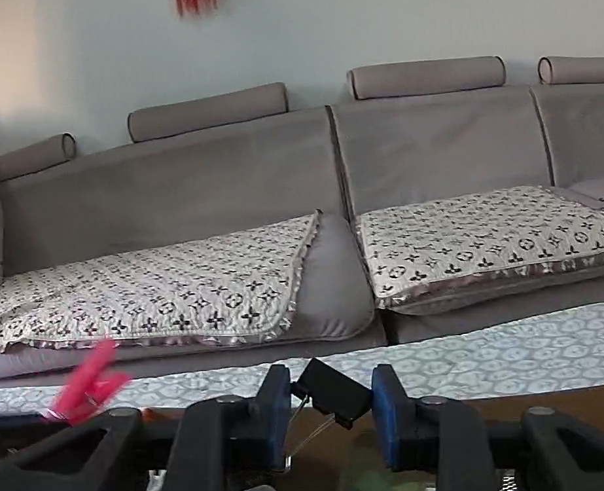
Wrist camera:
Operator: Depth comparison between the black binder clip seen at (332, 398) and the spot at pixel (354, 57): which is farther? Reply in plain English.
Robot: Of the black binder clip seen at (332, 398) and the spot at pixel (354, 57), the camera is farther from the spot at pixel (354, 57).
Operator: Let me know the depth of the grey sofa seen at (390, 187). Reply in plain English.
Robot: The camera depth at the grey sofa seen at (390, 187) is 1.40 m.
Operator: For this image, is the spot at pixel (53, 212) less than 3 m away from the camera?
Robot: Yes.
